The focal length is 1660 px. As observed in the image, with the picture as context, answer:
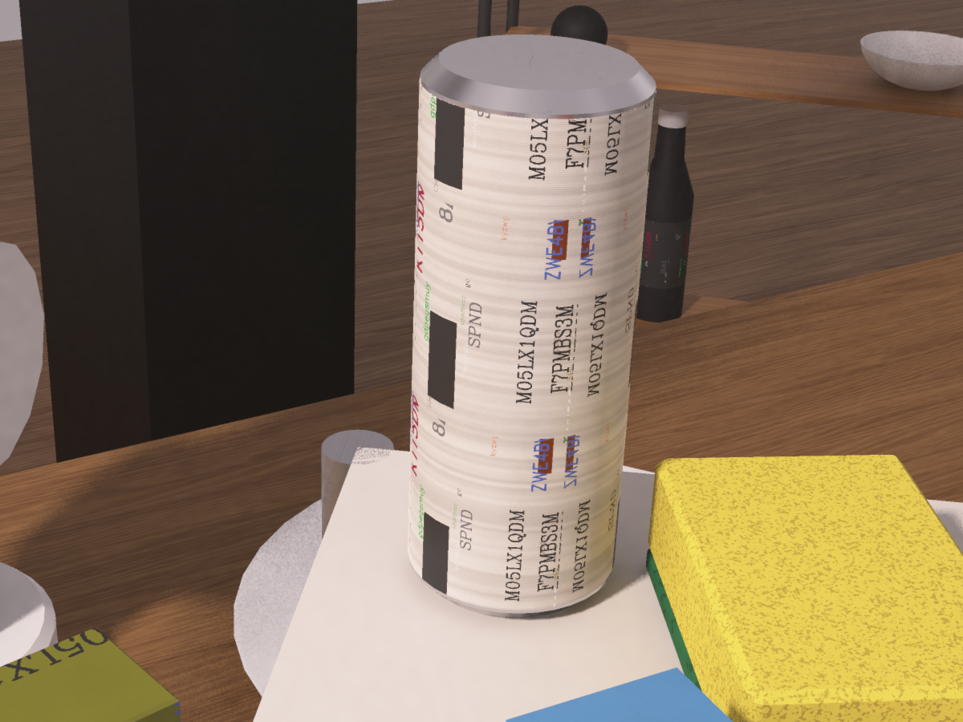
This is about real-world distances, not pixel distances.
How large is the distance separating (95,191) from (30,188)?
5.469 ft

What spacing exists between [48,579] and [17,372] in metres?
0.17

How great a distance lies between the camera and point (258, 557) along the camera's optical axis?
2.448ft

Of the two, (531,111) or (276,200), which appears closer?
(531,111)

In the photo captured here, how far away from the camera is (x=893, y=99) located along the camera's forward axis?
158.7 cm

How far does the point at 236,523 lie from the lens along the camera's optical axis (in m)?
0.81

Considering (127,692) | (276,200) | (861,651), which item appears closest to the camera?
(861,651)

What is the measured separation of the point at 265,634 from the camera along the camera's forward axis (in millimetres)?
700

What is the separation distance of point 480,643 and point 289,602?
341 mm

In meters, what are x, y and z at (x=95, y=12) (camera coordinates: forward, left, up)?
(2.003, 0.465, 0.420)

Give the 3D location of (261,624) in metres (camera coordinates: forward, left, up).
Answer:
(0.705, 0.093, -0.112)

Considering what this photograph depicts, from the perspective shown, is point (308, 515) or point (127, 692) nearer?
point (127, 692)

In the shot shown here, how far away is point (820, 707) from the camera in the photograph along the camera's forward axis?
33.5 cm

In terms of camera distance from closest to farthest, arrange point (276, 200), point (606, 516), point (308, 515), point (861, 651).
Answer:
point (861, 651)
point (606, 516)
point (308, 515)
point (276, 200)

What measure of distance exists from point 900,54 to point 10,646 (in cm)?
126.2

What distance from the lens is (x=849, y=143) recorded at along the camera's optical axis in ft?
13.96

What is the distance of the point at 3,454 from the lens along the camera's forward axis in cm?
62.8

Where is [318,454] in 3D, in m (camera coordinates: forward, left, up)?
(0.879, 0.086, -0.049)

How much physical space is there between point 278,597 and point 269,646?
38 millimetres

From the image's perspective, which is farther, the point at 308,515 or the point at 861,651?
the point at 308,515

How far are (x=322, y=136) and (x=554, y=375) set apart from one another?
69.36 inches

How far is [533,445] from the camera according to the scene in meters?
0.38

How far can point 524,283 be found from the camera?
0.37m
